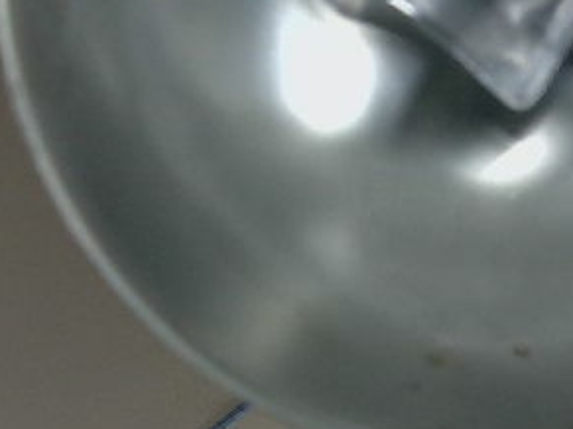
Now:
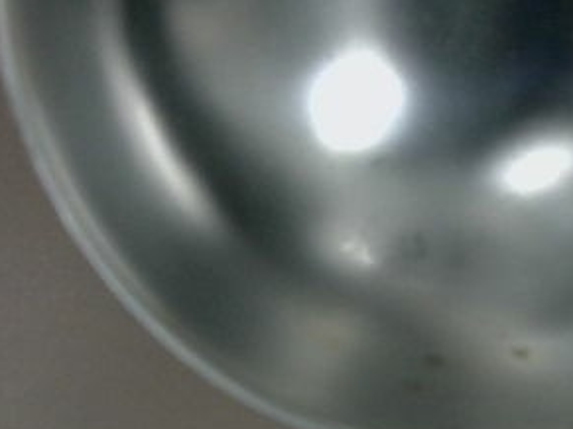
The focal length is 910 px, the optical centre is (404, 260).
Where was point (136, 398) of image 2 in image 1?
[13, 353]
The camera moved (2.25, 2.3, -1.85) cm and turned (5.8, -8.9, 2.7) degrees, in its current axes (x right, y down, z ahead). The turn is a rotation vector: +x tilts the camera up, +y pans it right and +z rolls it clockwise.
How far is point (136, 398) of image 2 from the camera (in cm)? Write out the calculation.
Match in image 1: (13, 353)
Lens distortion: small
With the camera's turn undone = (13, 353) rotated by (-5.8, 8.9, -2.7) degrees = (173, 455)
Shift in y = 455 − 398 = 57 px
Pixels from centre = 455 − 260 = 195 px
Depth = (focal length × move down − pixels from centre × move ahead) / shift = (910 × 2.3 − 195 × (-1.85)) / 57 = (2093 − (-360.75)) / 57 = 2453.75 / 57 = 43.0 cm
